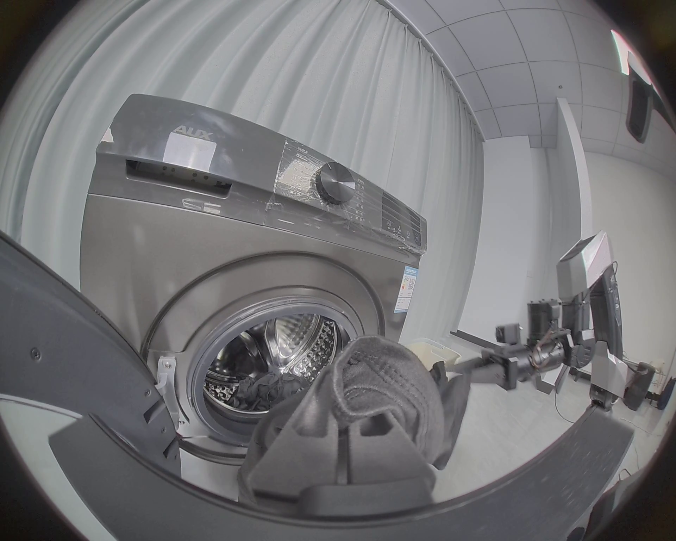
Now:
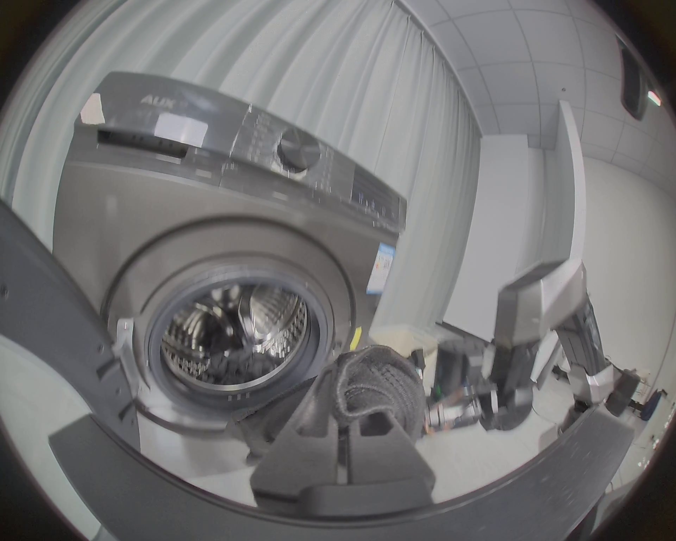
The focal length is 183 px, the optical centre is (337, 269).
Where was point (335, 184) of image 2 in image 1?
[367, 214]
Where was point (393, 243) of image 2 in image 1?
[416, 264]
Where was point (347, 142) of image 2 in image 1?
[359, 160]
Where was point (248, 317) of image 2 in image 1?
[273, 339]
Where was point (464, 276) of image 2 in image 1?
[476, 283]
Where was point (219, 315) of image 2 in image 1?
[245, 338]
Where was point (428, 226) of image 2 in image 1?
[439, 236]
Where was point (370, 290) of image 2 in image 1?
[397, 310]
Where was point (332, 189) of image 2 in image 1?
[365, 219]
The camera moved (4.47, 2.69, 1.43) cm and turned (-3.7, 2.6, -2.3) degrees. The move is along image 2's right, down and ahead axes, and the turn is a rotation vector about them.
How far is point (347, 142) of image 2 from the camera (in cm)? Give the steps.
Same point in image 1: (359, 160)
Lens distortion: too large to triangulate
Depth by eye: about 74.8 cm
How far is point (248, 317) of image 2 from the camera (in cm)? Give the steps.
Same point in image 1: (273, 339)
Lens distortion: too large to triangulate
Depth by eye: about 54.6 cm
